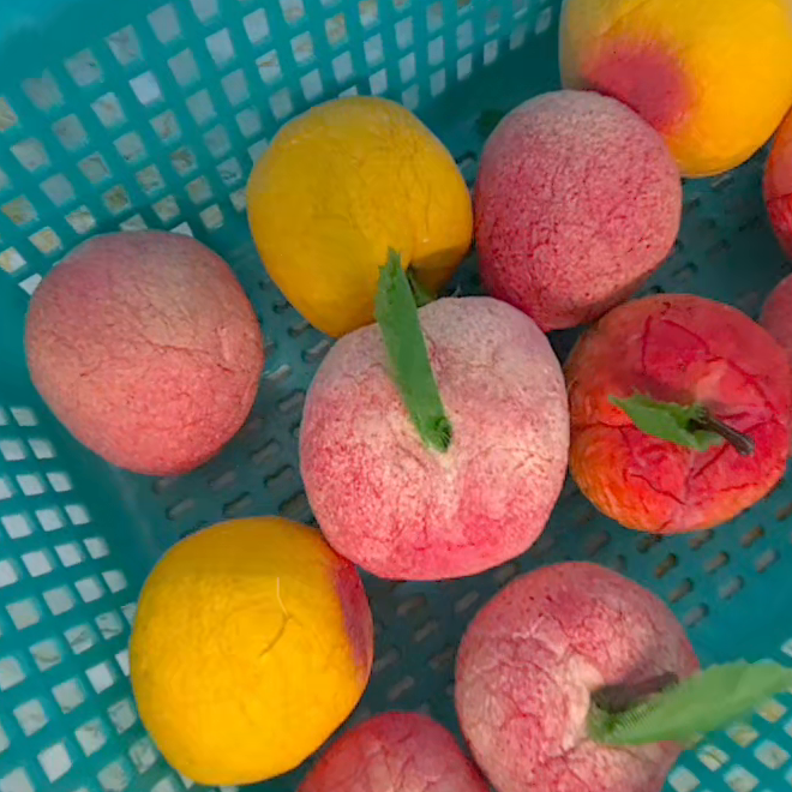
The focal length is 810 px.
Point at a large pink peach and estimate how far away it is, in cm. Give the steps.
Pixel: (143, 329)
Opposite edges: (66, 429), (228, 267)
Size in pixels = √((228 − 66)² + (429 − 267)²) = 229 px
Actual size ≈ 6.0 cm
Distance from the camera = focal length × actual size / size in pixels = 810 × 6.0 / 229 = 21.2 cm
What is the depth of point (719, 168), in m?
0.258
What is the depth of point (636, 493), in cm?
21.6
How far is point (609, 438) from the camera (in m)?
0.217
